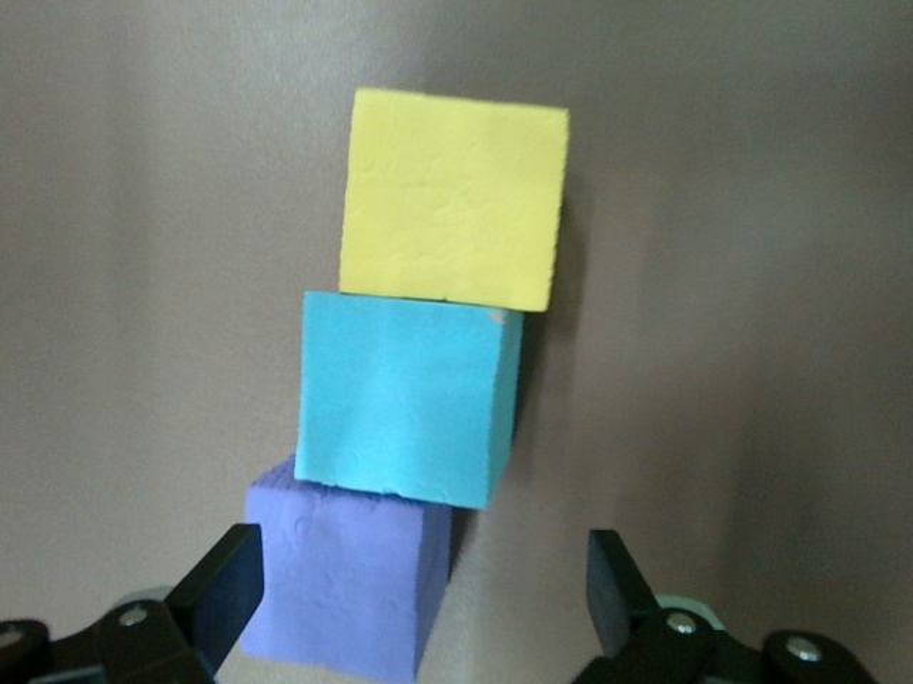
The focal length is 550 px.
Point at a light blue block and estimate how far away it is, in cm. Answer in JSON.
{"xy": [407, 378], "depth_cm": 16.7}
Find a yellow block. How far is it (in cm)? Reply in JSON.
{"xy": [454, 178], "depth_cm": 16.5}
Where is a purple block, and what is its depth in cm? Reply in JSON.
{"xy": [357, 562], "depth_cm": 17.6}
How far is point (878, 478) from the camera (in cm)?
22.9
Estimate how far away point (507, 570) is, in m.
0.24
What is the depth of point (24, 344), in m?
0.23
